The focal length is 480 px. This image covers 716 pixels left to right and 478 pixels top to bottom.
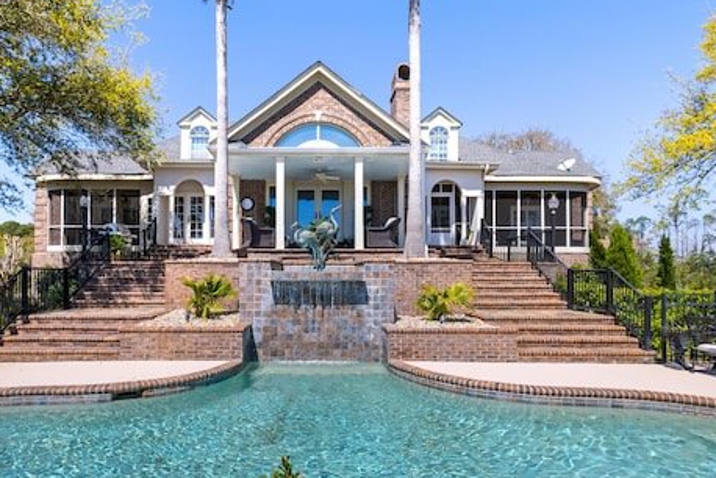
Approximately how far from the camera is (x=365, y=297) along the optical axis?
1120 centimetres

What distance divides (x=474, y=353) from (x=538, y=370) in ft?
4.09

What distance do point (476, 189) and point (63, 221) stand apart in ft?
58.3

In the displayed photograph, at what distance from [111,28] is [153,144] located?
11.2 feet

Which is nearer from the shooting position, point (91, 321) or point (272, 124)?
point (91, 321)

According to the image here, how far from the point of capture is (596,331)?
11.4 meters

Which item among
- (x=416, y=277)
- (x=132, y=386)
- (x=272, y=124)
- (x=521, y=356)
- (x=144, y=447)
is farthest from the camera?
(x=272, y=124)

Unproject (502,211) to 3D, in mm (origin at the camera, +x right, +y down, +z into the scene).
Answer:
(6617, -1323, 22828)

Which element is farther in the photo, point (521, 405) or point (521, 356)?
point (521, 356)

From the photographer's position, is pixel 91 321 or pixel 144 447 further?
pixel 91 321

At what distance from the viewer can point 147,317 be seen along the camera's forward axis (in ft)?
36.7

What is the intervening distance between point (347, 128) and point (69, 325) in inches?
460

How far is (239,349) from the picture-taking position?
391 inches

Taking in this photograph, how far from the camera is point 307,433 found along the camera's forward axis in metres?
6.54

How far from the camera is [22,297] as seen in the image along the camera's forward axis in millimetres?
10669

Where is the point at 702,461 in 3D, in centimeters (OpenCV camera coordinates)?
(408, 264, 626)

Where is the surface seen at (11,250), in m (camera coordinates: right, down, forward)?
(-15.00, 0.50, 19.59)

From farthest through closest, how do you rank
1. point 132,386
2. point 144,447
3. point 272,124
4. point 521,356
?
point 272,124, point 521,356, point 132,386, point 144,447

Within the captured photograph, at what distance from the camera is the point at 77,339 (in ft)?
33.4

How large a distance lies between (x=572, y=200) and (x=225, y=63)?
16.5 metres

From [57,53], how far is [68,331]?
6759 millimetres

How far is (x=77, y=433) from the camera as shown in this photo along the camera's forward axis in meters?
6.32

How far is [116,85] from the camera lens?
12113mm
